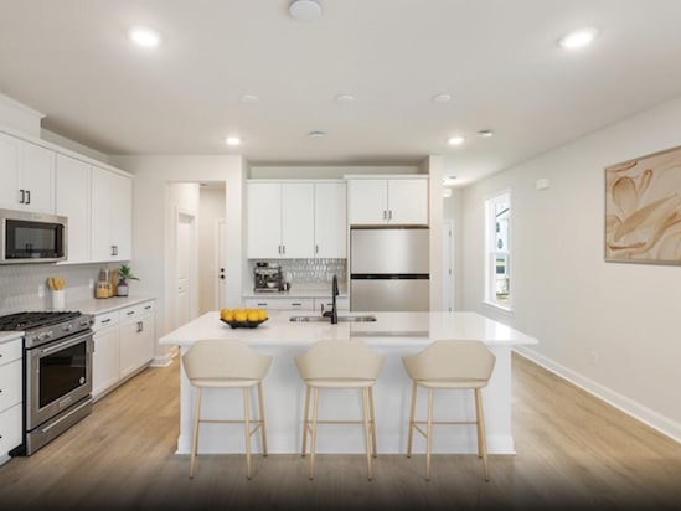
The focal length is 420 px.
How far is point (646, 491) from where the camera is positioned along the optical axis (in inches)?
92.4

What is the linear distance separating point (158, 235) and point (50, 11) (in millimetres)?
3234

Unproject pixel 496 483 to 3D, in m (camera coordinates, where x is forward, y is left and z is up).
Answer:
(2.47, -0.93, -1.36)

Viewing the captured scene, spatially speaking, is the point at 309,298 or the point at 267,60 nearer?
the point at 267,60

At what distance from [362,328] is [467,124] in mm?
2183

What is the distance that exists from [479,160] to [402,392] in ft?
12.1

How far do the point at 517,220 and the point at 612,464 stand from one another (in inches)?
145

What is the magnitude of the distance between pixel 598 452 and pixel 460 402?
1019 millimetres

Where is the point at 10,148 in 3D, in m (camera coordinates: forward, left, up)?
(3.24, 2.46, 0.80)

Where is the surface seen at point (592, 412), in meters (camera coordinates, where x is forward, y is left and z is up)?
(3.53, -2.17, -1.35)

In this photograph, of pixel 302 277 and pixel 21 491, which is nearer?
pixel 21 491

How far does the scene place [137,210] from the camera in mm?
5147

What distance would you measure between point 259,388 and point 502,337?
1600 mm

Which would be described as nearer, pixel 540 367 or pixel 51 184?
pixel 51 184

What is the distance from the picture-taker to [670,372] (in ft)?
10.1

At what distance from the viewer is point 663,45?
2.29 m

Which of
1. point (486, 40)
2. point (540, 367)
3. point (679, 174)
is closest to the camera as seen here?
point (486, 40)

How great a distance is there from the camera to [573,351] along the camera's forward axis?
4.36m

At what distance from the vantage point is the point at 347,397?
2.85 meters

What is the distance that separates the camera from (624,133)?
360 centimetres

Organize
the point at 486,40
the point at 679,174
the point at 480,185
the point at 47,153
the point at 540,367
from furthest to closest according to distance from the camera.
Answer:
the point at 480,185 > the point at 540,367 > the point at 47,153 > the point at 679,174 > the point at 486,40

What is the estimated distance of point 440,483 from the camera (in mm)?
2479

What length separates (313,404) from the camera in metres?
2.74
